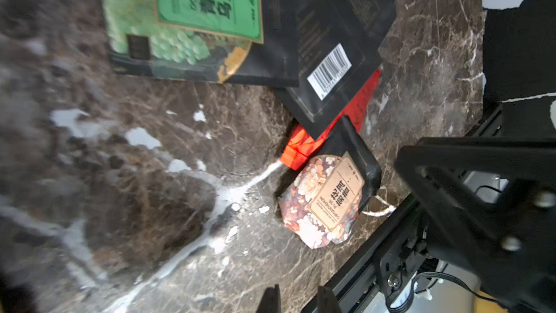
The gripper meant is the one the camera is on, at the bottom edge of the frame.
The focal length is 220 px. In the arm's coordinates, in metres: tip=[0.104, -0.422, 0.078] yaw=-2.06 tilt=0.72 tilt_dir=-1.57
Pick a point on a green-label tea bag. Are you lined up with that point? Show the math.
Green-label tea bag: pixel (220, 10)
Going straight down, the gripper lands at: (248, 245)
Offset right in the picture ≈ -0.013 m
Offset up in the picture ≈ 0.123 m
Picture right, in the arm's axes = (cos(yaw), sin(yaw)) = (cos(-2.06), sin(-2.06)) = (-0.470, -0.883)
Picture up, in the arm's axes = (-sin(yaw), cos(yaw)) = (0.883, -0.470)
Move = offset right × picture right + offset up × picture up = -0.013 × (-0.470, -0.883) + 0.123 × (0.883, -0.470) = (0.115, -0.046) m
Goal = tip + move = (0.104, -0.422) + (0.115, -0.046) = (0.219, -0.468) m
Length of the move = √(0.115² + (-0.046)²) = 0.124 m
Lined up (within 0.02 m)? 0.124 ≥ 0.02, so no
